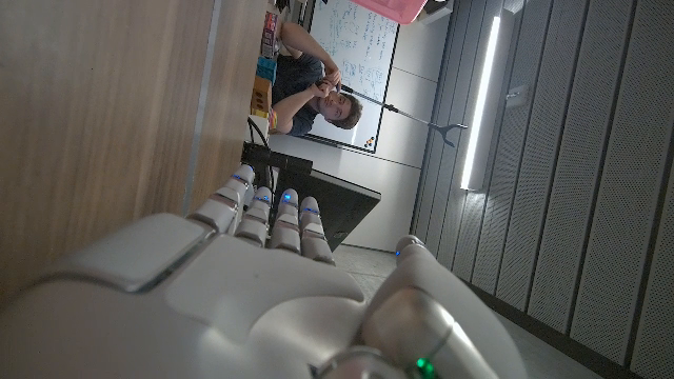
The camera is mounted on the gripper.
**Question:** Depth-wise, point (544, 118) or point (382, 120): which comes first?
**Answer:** point (544, 118)

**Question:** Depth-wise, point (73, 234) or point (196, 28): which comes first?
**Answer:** point (73, 234)

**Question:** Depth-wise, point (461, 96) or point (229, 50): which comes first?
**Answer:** point (229, 50)

